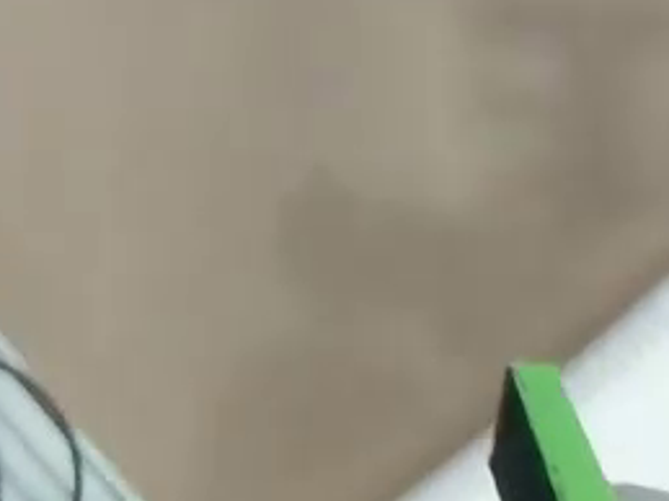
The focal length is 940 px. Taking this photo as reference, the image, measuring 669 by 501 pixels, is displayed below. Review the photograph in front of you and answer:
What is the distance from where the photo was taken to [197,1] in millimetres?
364

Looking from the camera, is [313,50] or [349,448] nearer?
[313,50]

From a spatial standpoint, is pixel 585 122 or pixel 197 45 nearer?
pixel 585 122

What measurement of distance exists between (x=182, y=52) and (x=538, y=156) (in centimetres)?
14.7

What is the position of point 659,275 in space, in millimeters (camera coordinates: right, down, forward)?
(124, 11, 346)

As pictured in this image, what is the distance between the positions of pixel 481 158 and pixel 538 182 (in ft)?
0.077

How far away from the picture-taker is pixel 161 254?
0.392m

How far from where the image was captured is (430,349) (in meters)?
0.373

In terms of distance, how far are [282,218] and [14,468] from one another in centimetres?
34.9

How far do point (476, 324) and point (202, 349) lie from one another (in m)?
0.116

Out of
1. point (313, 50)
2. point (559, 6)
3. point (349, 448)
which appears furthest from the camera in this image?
point (349, 448)

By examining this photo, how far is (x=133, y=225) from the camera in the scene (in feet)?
1.285

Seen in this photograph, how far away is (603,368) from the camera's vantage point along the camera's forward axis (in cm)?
35.1

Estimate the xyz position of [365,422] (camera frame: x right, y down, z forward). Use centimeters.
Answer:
(1.3, 7.1, 38.6)

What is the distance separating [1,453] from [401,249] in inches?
14.95

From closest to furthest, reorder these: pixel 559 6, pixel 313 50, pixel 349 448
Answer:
pixel 559 6 → pixel 313 50 → pixel 349 448

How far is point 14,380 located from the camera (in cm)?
59.2

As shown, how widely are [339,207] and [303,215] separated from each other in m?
0.015

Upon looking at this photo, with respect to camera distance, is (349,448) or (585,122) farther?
(349,448)

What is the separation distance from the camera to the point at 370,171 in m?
0.363

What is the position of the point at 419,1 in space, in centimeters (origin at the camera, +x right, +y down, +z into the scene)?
(3.2, -9.3, 34.4)

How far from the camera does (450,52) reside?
0.346 meters

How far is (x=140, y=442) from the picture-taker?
414mm
